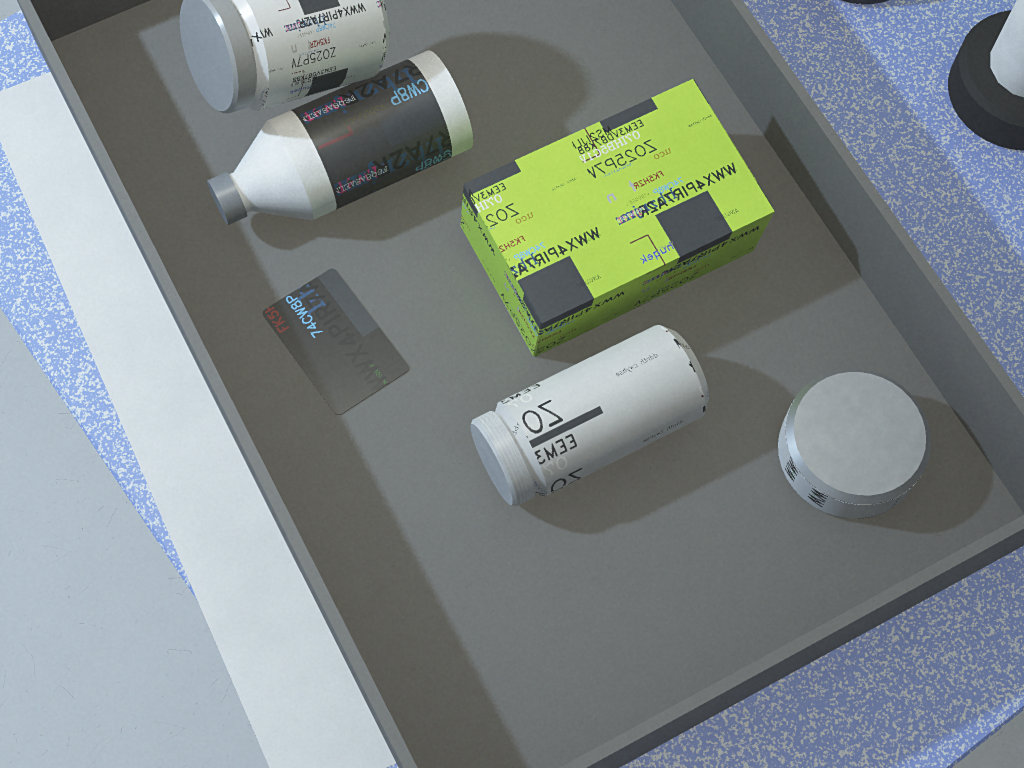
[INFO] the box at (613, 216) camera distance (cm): 94.8
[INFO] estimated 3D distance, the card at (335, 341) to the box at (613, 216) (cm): 18.8
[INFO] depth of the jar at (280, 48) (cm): 91.8
